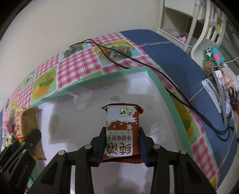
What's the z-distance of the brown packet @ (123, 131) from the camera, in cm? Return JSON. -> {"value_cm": 10.2}
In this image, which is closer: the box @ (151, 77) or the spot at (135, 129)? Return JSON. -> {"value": "spot at (135, 129)"}
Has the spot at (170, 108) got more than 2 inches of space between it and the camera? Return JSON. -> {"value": true}
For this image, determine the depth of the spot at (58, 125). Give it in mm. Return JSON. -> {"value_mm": 149}
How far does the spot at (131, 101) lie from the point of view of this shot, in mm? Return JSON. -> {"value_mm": 163}
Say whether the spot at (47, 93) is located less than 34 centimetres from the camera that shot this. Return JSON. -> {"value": true}
